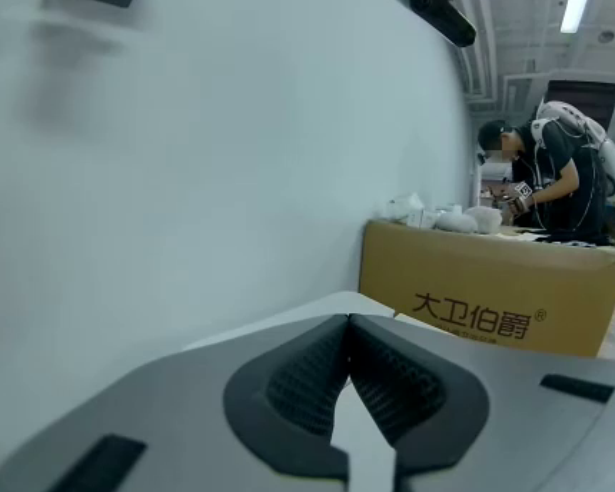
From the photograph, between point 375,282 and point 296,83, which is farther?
point 375,282

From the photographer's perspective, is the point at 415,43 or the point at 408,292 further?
the point at 415,43

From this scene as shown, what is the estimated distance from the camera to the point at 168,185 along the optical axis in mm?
349

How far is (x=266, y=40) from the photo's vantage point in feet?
1.238

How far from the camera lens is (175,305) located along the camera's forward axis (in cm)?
39.5

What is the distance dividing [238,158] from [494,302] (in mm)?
750

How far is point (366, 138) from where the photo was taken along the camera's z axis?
2.312ft

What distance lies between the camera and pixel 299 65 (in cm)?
45.2

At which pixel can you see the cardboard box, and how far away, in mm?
(491, 299), 473 mm

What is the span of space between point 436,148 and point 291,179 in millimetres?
1416

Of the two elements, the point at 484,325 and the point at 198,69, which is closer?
the point at 198,69

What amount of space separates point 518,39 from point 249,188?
3.627 m

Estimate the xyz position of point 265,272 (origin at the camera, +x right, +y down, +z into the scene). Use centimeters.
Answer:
(-10.1, 6.4, 52.6)

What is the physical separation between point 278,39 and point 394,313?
2.320ft

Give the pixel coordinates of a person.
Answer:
[544, 169]

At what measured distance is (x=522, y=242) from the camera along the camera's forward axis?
0.410 meters

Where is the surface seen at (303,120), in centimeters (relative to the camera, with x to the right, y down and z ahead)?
(-1.9, -32.4, 50.8)

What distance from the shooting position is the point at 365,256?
785 millimetres

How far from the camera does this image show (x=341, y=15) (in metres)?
0.480
